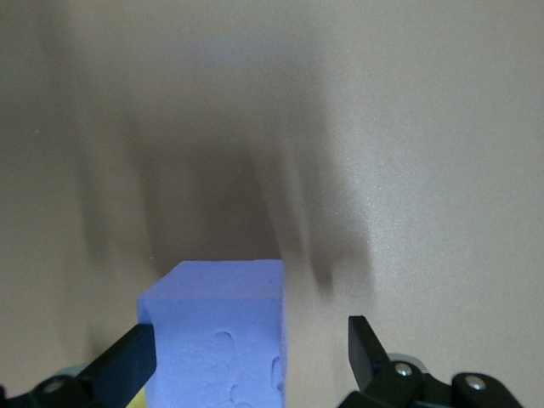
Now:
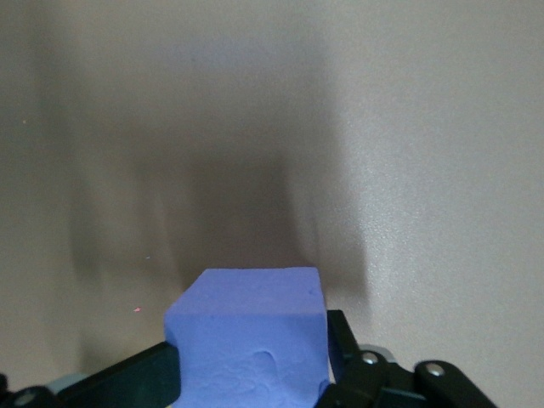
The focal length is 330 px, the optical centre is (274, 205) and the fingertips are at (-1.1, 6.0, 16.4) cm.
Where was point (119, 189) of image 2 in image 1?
[124, 180]
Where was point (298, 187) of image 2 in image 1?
[293, 181]
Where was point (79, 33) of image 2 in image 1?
[88, 35]
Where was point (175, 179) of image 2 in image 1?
[175, 171]
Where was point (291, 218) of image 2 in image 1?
[286, 213]
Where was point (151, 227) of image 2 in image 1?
[154, 217]
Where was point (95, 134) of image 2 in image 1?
[102, 129]
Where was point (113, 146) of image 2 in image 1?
[118, 140]
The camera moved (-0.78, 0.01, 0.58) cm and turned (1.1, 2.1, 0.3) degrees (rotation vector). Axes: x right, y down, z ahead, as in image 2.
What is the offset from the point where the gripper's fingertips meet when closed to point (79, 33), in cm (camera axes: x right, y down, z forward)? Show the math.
In image 1: (88, 35)
Lens distortion: small
With the camera's turn undone = (88, 35) rotated by (-1.1, -2.1, -0.3) degrees = (73, 40)
Parallax in y = 40 - 33 = 7 px, too small to triangulate
Estimated depth: about 16.9 cm
Right of the camera = (x - centre x) * depth / focal length = (79 - 274) * 16.9 / 330 = -10.0 cm
Down from the camera = (y - centre y) * depth / focal length = (33 - 205) * 16.9 / 330 = -8.8 cm
From the fingertips = (right, down, depth) - fingertips = (-10.0, -8.8, 16.9) - (-1.1, 6.0, 16.4) = (-8.9, -14.8, 0.5) cm
Would the fingertips close on that exact spot? no
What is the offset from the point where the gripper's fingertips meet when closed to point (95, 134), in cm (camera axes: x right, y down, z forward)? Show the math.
In image 1: (102, 129)
Lens distortion: small
With the camera's turn undone = (102, 129) rotated by (-1.1, -2.1, -0.3) degrees = (87, 135)
Parallax in x = 87 - 95 = -8 px, too small to triangulate
Estimated depth: about 17.3 cm
Right of the camera = (x - centre x) * depth / focal length = (95 - 274) * 17.3 / 330 = -9.4 cm
Down from the camera = (y - centre y) * depth / focal length = (134 - 205) * 17.3 / 330 = -3.7 cm
From the fingertips = (right, down, depth) - fingertips = (-9.4, -3.7, 17.3) - (-1.1, 6.0, 16.4) = (-8.3, -9.7, 0.9) cm
Would the fingertips close on that exact spot? no
